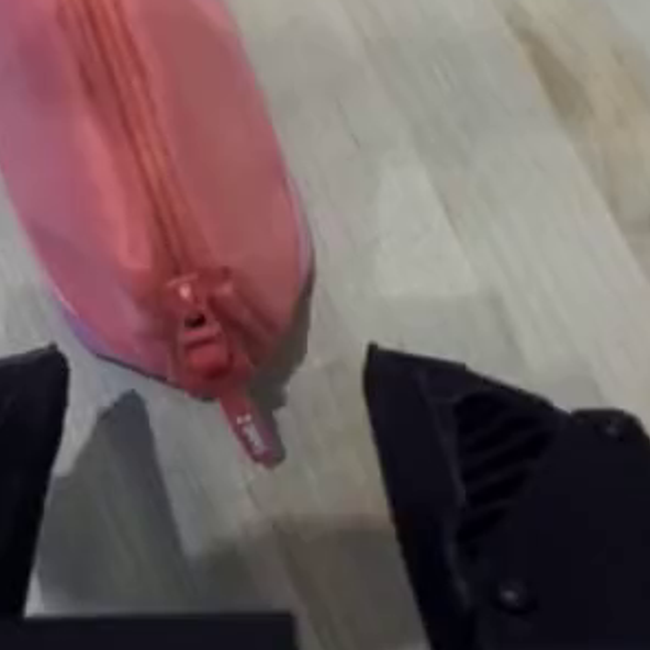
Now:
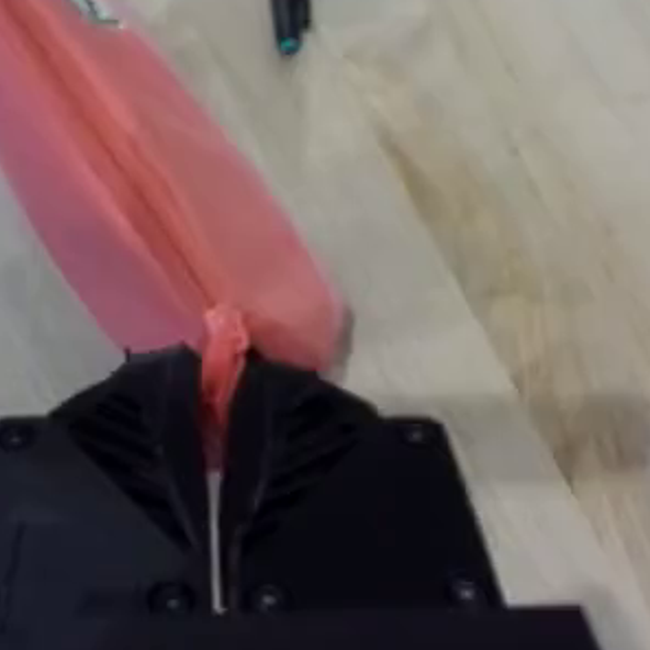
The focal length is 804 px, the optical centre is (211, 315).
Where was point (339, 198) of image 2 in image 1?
[450, 91]
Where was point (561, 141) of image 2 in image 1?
out of view
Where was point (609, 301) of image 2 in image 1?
out of view
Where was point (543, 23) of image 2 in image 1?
out of view
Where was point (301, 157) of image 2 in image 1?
[403, 38]
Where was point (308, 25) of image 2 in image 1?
out of view
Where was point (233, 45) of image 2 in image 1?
out of view
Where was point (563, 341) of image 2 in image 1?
out of view
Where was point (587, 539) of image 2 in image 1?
out of view
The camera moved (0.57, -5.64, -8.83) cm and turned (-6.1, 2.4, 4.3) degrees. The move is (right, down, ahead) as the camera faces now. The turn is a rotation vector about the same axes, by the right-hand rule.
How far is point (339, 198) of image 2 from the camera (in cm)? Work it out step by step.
In image 1: (450, 91)
Lens distortion: small
Corrected for the turn = (450, 91) rotated by (6.1, -2.4, -4.3) degrees = (401, -18)
Parallax in y = -18 - 198 = -216 px
Pixels from centre = -18 - 315 = -333 px
Depth = (focal length · move down - pixels from centre · move ahead) / parallax = (804 · (-5.64) - (-333) · (-8.83)) / (-216) = (-4534.56 - 2940.39) / (-216) = -7474.95 / (-216) = 34.6 cm
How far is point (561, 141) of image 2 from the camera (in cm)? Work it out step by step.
In image 1: out of view, so can't triangulate
Depth by eye ≈ 33.7 cm
